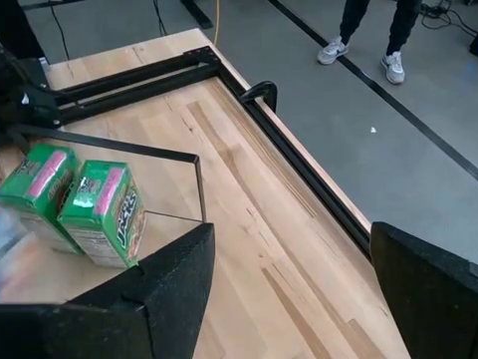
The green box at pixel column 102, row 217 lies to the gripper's left.
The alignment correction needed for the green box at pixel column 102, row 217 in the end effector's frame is 16.1 cm to the left and 8.1 cm down.
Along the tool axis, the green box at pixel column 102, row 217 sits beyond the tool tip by 16.9 cm.
